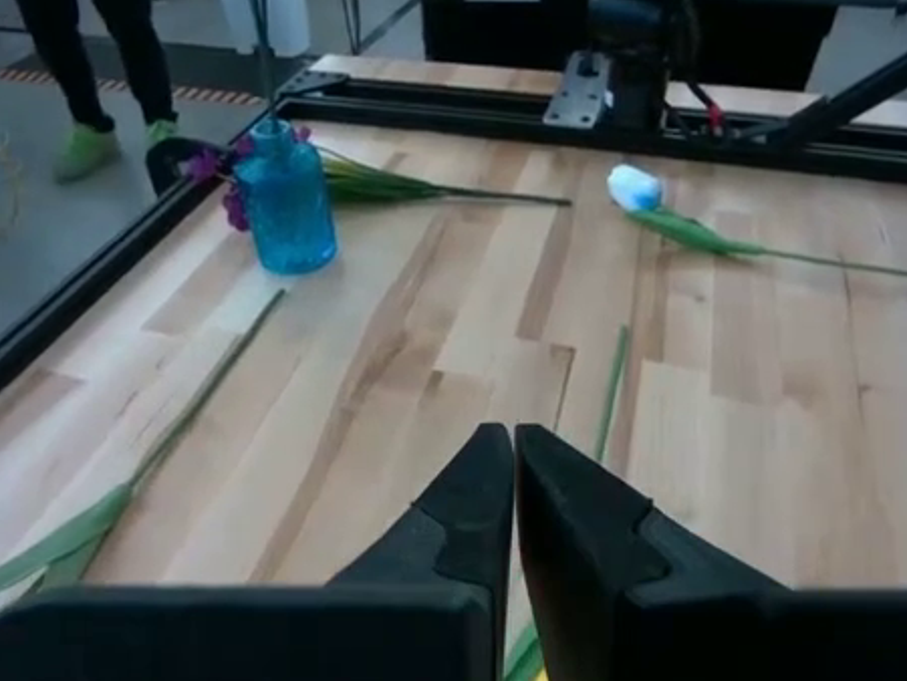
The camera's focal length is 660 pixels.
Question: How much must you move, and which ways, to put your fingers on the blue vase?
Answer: left: 13.6 cm, up: 0.4 cm, forward: 38.2 cm

